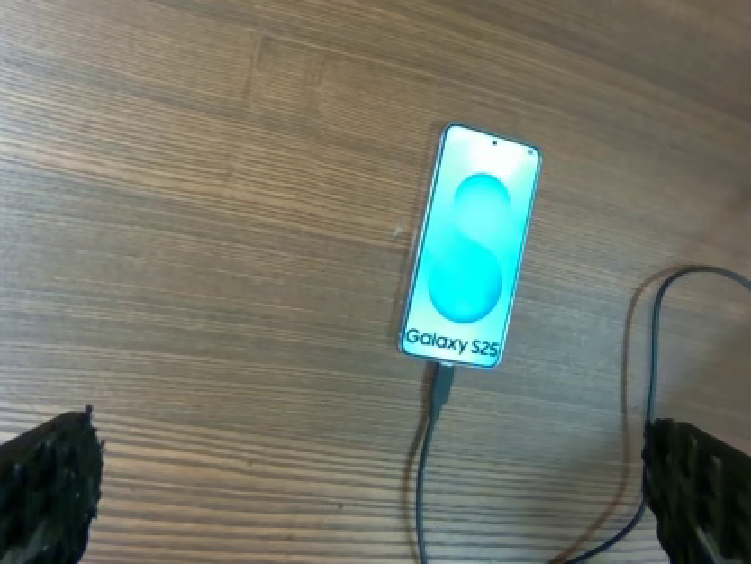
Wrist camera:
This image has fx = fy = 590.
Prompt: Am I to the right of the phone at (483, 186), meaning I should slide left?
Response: No.

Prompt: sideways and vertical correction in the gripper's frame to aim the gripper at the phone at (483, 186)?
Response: Right 63 millimeters; down 59 millimeters.

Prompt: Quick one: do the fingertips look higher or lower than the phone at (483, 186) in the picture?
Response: Lower.

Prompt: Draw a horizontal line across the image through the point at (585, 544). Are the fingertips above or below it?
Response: Above.

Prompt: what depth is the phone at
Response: Approximately 369 millimeters.

